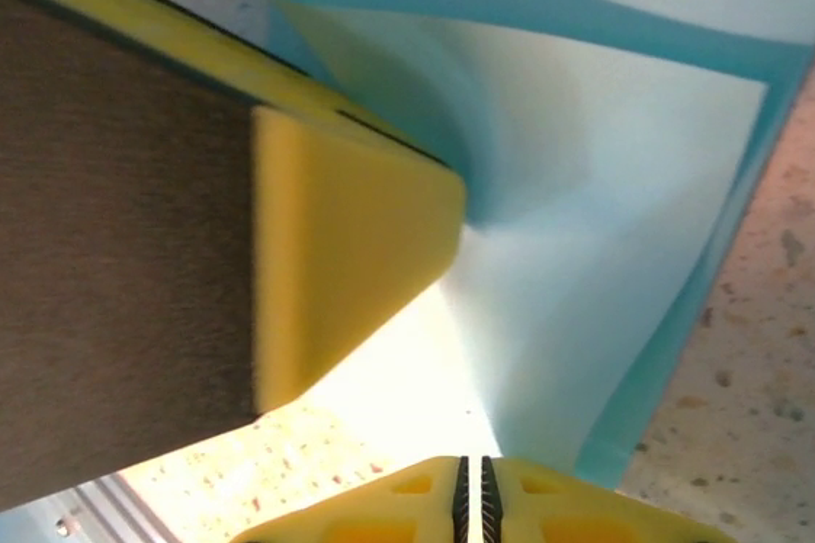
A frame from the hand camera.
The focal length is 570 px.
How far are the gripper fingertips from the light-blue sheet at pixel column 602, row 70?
2.6 in
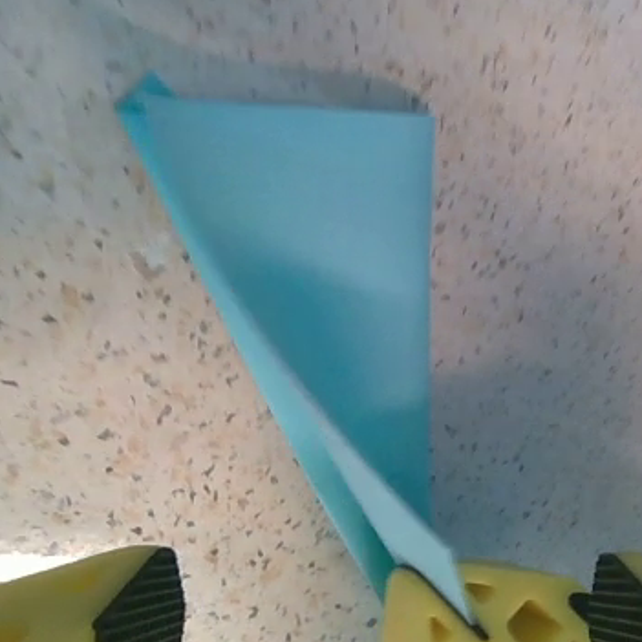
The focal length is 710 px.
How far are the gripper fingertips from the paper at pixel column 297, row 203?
4.1 in
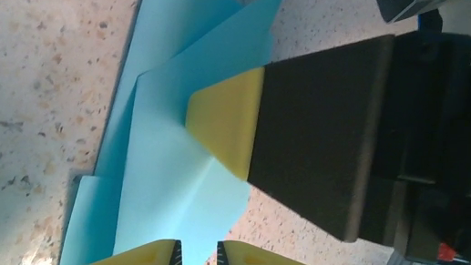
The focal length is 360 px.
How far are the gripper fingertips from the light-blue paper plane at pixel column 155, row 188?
2.1 in
